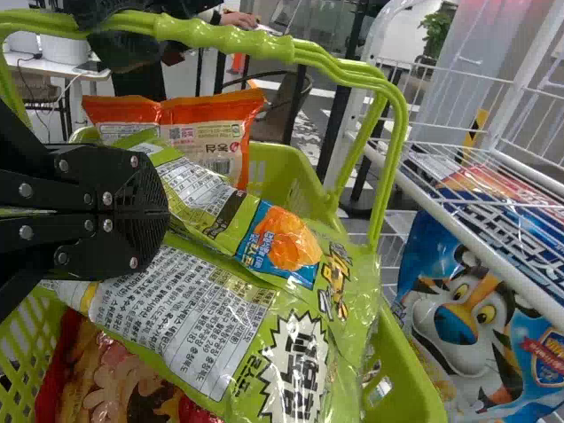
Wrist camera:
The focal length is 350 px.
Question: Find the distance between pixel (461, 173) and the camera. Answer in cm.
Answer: Roughly 48.7 cm

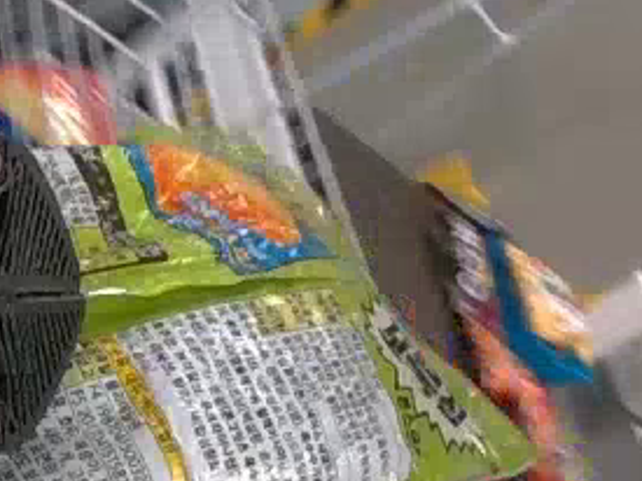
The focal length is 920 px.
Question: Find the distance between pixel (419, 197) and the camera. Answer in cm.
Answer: Roughly 168.2 cm

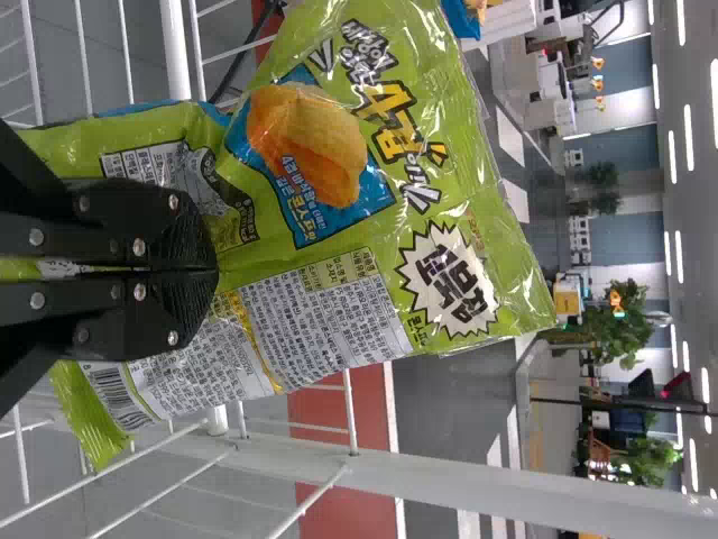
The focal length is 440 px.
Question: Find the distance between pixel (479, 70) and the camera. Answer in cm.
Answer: Roughly 493.7 cm

